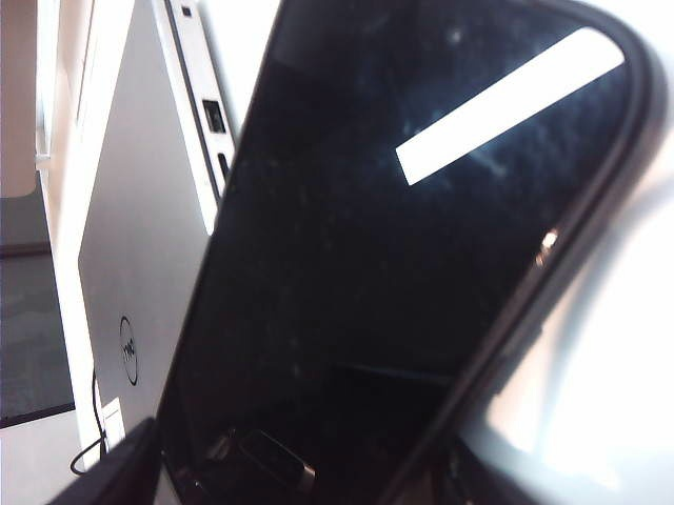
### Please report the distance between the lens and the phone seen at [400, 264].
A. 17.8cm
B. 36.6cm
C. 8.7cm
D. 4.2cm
C

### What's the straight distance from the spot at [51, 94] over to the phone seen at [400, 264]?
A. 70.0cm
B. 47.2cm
A

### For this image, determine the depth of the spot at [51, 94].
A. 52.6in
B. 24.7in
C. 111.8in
B

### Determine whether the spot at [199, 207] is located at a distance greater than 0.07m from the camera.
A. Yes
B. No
A

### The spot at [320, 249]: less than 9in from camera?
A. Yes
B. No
A

